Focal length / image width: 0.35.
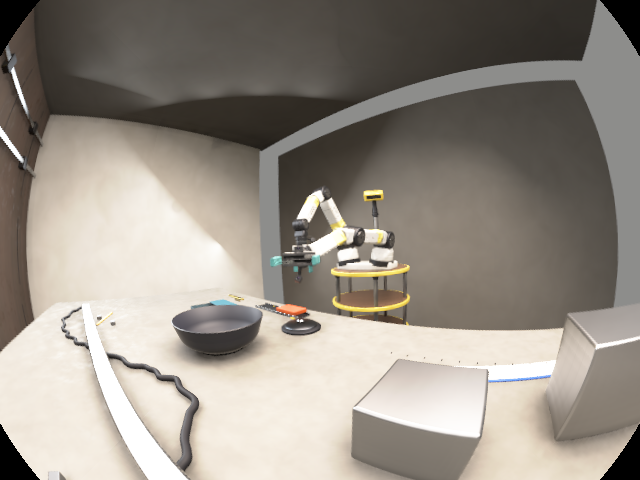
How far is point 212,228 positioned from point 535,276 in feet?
11.160

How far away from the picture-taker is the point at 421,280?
6.525ft

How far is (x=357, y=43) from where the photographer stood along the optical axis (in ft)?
3.867

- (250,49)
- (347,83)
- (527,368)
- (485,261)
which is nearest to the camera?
(527,368)

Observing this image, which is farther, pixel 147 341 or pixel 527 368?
pixel 147 341

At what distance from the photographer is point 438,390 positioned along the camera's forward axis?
7.88 inches

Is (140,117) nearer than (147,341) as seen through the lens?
No

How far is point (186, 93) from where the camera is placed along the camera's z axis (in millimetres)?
1498

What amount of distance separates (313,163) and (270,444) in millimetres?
2965

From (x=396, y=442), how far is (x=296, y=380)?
30.7 centimetres

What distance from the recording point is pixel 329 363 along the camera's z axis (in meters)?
0.496

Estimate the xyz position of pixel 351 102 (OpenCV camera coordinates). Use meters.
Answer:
(0.329, -1.438, 2.004)

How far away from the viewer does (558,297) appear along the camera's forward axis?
1.076m

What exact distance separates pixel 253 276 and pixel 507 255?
2.920 metres

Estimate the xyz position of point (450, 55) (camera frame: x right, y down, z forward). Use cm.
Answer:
(106.1, -150.0, 113.7)

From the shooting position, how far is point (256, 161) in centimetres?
298.9

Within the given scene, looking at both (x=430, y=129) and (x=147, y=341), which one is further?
(x=430, y=129)

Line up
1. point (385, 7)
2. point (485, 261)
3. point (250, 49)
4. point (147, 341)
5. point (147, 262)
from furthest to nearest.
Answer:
point (147, 262) > point (485, 261) > point (250, 49) > point (385, 7) > point (147, 341)

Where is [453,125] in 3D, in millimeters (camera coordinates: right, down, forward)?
(1305, -1119, 1700)

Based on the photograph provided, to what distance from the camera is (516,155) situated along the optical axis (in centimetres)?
132.9

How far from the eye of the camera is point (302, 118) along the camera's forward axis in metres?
2.300

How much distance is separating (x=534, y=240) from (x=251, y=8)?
272.1cm

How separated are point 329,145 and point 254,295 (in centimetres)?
222.1
